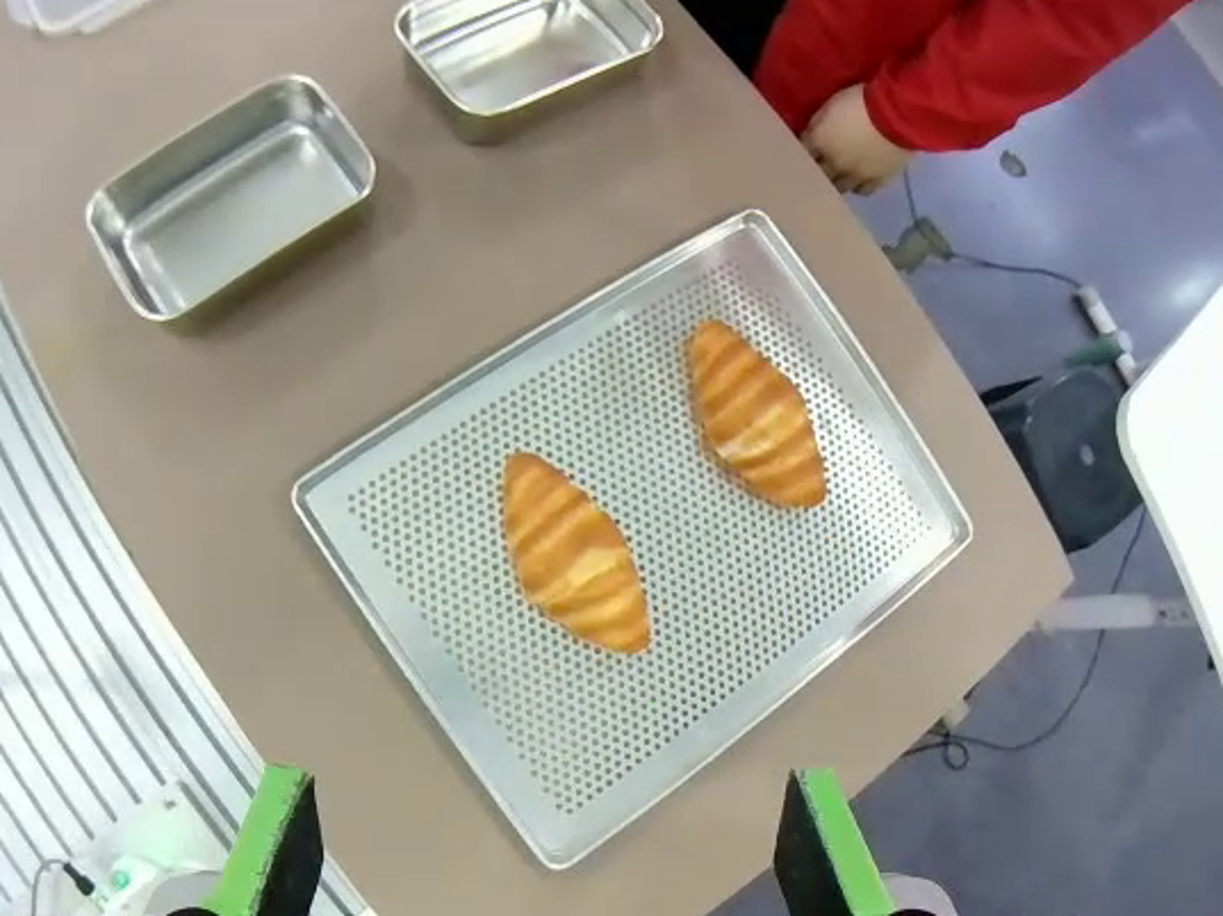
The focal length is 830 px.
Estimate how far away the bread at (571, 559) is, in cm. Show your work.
Real size: about 12.6 cm
Edge pixels: (537, 456), (601, 646)
Size in pixels = sqrt((601 - 537)^2 + (646 - 456)^2) = 200 px
Distance from the camera = focal length * real size / size in pixels = 830 * 12.6 / 200 = 52.3 cm
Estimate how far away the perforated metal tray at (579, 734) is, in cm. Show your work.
Real size: about 30.8 cm
Edge pixels: (519, 341), (767, 712)
Size in pixels = sqrt((767 - 519)^2 + (712 - 341)^2) = 446 px
Distance from the camera = focal length * real size / size in pixels = 830 * 30.8 / 446 = 57.3 cm
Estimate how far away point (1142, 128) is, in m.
1.842
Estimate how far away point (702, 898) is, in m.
0.538
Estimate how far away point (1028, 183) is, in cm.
171.9
